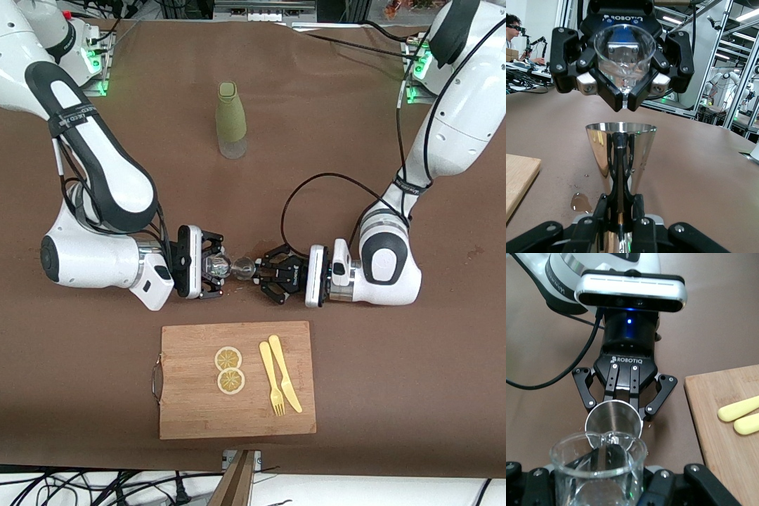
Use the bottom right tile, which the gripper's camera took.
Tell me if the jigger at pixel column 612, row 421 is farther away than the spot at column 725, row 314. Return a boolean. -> false
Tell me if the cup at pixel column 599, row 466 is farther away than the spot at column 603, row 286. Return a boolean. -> false
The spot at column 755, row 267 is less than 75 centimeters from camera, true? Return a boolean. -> true
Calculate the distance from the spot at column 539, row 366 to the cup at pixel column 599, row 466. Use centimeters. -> 39.9
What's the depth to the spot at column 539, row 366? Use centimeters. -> 47.0
